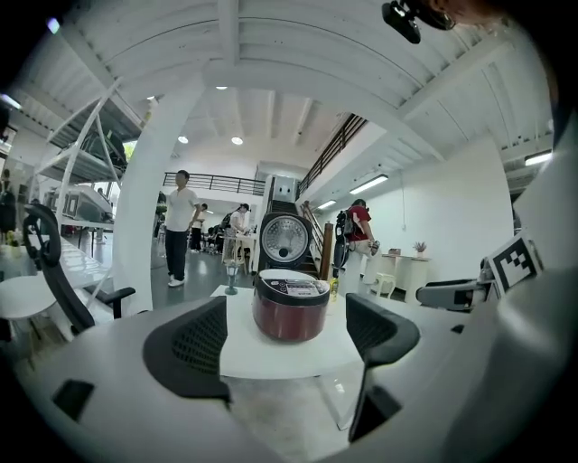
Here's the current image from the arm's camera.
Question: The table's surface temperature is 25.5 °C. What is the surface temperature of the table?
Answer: 25.5 °C

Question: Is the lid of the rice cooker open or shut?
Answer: Shut

Question: Estimate how far from the lens the point at (204, 139) is. Report lengths in metres.
Answer: Somewhere near 5.03 metres.

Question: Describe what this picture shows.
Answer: A wide-angle view past two dark gripper fingers shows a dark red rice cooker on a white table, with people standing in a large white-walled room behind it.

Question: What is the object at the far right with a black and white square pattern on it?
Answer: It is a square marker tag, like the printed ones cameras use for tracking.

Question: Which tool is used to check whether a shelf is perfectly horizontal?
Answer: A spirit level

